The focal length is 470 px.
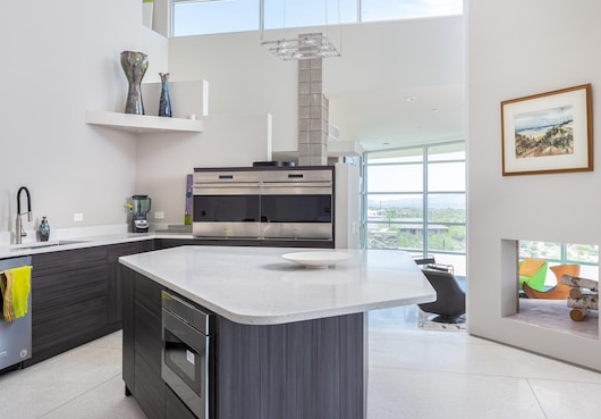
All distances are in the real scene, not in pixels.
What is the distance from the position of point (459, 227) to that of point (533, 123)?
271 inches

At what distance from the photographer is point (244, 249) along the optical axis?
3.07 metres

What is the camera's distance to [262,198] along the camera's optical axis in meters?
5.09

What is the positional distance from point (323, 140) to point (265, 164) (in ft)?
4.21

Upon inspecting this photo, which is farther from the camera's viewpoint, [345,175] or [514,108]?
[345,175]

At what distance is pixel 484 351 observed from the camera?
3726 mm

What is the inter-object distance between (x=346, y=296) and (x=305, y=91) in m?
4.89

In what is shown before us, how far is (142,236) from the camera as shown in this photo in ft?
15.6

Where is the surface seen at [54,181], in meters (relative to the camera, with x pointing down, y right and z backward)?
(-0.26, -2.28, -4.40)

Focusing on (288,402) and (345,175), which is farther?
(345,175)

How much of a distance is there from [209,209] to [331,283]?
11.7 ft

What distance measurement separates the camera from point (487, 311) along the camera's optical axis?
4.05m

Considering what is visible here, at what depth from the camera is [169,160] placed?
5.68 meters

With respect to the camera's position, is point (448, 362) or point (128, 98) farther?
point (128, 98)

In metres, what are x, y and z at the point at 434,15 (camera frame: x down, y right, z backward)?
(-2.43, 1.68, -5.88)

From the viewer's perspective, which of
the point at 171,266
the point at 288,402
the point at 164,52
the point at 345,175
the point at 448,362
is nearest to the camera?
the point at 288,402

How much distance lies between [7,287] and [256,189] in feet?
8.52

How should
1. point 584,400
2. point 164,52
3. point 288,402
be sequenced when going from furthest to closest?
point 164,52, point 584,400, point 288,402

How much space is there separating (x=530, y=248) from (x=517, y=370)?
240 inches

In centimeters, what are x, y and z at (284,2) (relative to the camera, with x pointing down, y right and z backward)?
(-290, -23, -662)

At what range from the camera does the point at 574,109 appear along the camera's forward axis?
342 cm

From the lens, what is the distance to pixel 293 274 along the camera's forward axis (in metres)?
2.08

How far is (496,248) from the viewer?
3.98m
